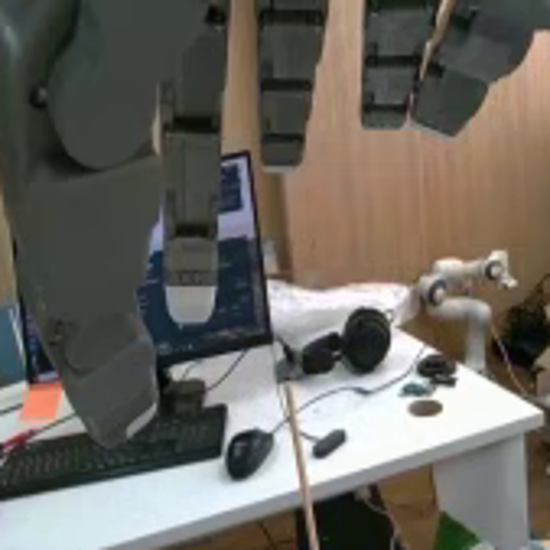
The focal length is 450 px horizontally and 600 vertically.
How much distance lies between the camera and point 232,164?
0.954 metres

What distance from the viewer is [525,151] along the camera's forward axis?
2840 millimetres

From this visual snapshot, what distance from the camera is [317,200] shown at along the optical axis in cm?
246.4

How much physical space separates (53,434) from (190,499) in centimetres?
44.8

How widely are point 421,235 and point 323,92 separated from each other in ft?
2.799

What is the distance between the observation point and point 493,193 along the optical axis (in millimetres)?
2783

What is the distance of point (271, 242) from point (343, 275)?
427 mm

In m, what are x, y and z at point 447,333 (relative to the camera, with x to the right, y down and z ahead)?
(1.045, 0.268, 2.712)

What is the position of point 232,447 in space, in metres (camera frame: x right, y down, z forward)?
(-0.067, 0.207, 0.705)

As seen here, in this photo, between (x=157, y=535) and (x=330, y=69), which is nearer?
(x=157, y=535)

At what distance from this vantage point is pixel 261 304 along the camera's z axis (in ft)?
3.146

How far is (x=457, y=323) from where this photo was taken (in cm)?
267.5

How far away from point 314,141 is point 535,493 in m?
1.609

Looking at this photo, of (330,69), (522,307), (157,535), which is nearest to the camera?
(157,535)

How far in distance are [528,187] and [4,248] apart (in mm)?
3179

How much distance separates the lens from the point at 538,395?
2.028m

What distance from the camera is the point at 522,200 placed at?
2.856 m

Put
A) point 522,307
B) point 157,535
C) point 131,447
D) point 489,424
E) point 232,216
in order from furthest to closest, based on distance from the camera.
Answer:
point 522,307 > point 232,216 > point 131,447 > point 489,424 > point 157,535

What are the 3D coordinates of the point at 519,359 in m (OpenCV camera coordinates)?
(1.528, 0.400, 2.794)

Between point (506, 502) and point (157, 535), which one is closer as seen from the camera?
point (157, 535)

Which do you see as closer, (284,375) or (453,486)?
(453,486)

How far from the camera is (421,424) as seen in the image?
29.31 inches

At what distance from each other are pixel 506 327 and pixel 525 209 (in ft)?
1.898
